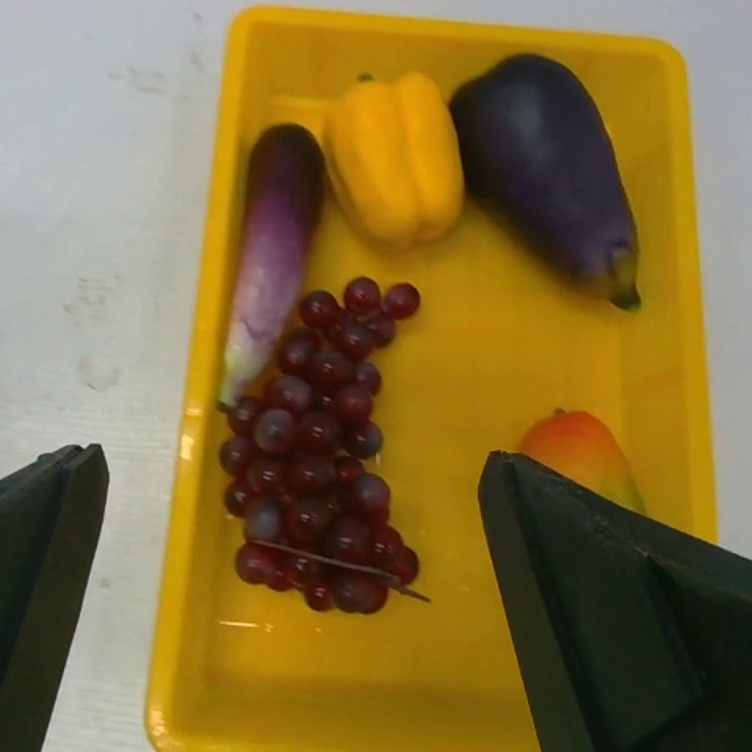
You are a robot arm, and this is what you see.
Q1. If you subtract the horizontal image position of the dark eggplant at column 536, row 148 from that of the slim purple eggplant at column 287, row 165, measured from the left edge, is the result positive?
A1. no

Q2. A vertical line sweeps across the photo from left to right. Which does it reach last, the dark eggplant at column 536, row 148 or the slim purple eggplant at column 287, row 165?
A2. the dark eggplant

